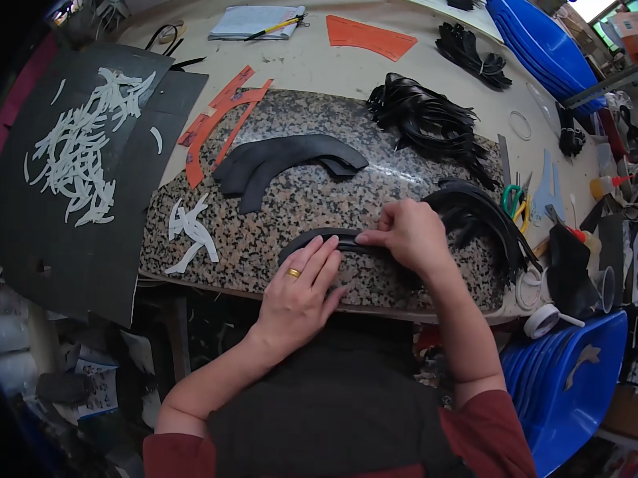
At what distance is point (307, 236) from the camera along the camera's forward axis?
1.140ft

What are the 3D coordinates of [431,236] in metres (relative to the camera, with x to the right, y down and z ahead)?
(0.131, -0.003, 0.267)

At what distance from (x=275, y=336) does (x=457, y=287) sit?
229 millimetres

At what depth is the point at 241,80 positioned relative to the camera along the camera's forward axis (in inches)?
15.54

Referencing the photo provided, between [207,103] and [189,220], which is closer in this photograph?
[189,220]

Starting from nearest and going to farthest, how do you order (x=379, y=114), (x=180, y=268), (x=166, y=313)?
(x=180, y=268)
(x=379, y=114)
(x=166, y=313)

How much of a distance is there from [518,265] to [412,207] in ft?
0.872

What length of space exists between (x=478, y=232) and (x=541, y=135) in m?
0.421

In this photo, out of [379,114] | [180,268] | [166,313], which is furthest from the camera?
[166,313]

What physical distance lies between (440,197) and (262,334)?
1.069 ft

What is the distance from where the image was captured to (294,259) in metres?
0.322

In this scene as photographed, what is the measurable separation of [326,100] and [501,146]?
389 mm

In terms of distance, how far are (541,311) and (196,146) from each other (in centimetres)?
75.6

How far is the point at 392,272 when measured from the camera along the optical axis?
0.352 meters

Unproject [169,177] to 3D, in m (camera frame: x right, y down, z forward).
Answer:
(-0.268, -0.107, 0.367)

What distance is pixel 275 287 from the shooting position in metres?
0.305

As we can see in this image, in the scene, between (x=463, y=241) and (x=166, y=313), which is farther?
(x=166, y=313)

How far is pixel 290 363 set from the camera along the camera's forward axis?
12.62 inches

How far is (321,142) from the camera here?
13.98 inches

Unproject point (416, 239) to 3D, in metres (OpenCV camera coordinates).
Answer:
(0.111, 0.001, 0.263)

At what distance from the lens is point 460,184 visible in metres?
0.346

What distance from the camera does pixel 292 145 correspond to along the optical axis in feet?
1.157

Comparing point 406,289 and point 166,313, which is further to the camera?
point 166,313
